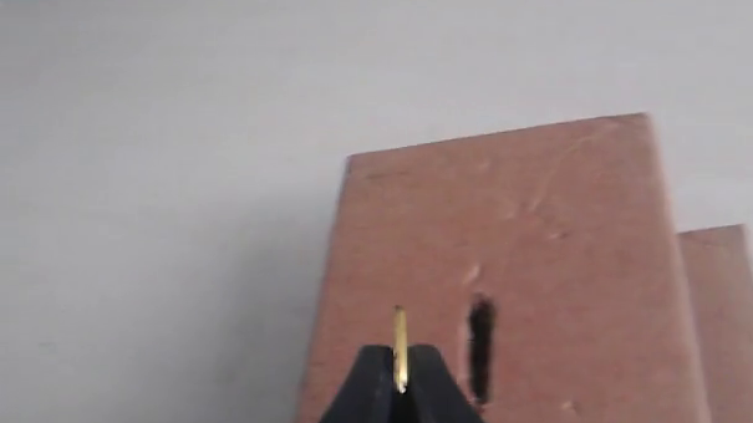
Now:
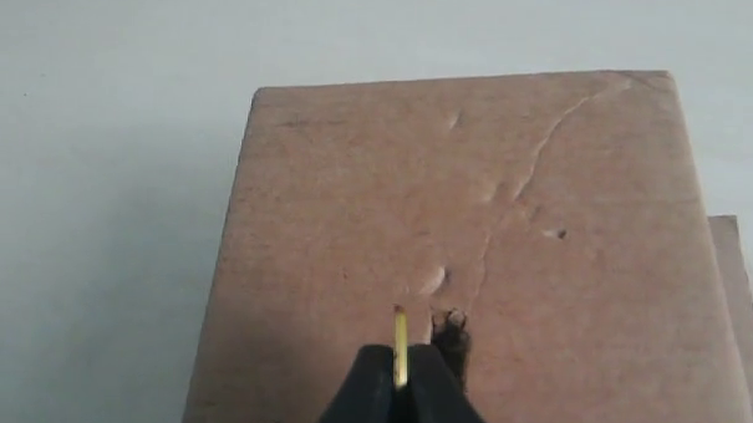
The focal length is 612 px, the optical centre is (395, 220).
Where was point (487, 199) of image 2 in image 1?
[510, 215]
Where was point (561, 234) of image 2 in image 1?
[563, 235]
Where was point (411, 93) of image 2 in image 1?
[455, 147]
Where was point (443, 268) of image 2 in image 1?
[478, 264]
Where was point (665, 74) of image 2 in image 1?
[643, 114]
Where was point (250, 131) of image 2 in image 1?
[343, 184]
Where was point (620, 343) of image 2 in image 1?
[605, 307]
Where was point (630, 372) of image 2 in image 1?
[611, 326]
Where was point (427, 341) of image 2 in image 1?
[467, 315]
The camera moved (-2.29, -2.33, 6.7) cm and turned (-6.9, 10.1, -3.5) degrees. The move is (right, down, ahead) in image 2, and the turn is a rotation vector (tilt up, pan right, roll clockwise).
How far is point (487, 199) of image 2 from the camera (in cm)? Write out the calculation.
Same point in image 1: (510, 215)
Lens distortion: small
With the camera's turn undone = (510, 215) rotated by (6.9, -10.1, 3.5) degrees = (404, 145)
Shift in x = 404 - 487 = -83 px
Pixels from centre = 404 - 395 = 9 px
Depth = (focal length · move right - pixels from centre · move ahead) / shift = (612 · (-2.29) - 9 · 6.7) / (-83) = (-1401.48 - 60.3) / (-83) = -1461.78 / (-83) = 17.6 cm
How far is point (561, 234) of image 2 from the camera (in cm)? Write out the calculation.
Same point in image 1: (563, 235)
Lens distortion: small
With the camera's turn undone = (563, 235) rotated by (6.9, -10.1, 3.5) degrees = (453, 168)
Shift in x = 453 - 561 = -108 px
Pixels from centre = 453 - 395 = 58 px
Depth = (focal length · move right - pixels from centre · move ahead) / shift = (612 · (-2.29) - 58 · 6.7) / (-108) = (-1401.48 - 388.6) / (-108) = -1790.08 / (-108) = 16.6 cm
